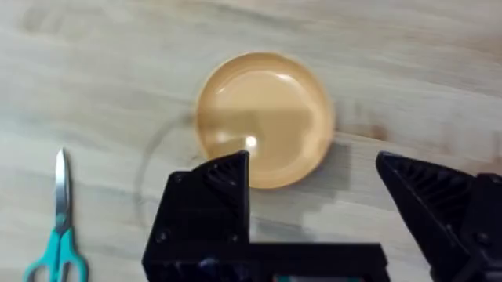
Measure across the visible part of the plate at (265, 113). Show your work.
Physical size ≈ 18.8 cm
Opposite edges: (207, 80), (323, 157)
Size in pixels = √((323 - 207)² + (157 - 80)²) = 139 px
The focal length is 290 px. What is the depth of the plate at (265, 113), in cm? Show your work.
Depth = focal length × physical size / size in pixels = 290 × 18.8 / 139 = 39.2 cm
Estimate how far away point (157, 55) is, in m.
0.39
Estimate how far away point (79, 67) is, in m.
0.38
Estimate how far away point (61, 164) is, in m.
0.38
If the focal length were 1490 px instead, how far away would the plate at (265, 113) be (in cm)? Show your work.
Depth = focal length × physical size / size in pixels = 1490 × 18.8 / 139 = 201.5 cm
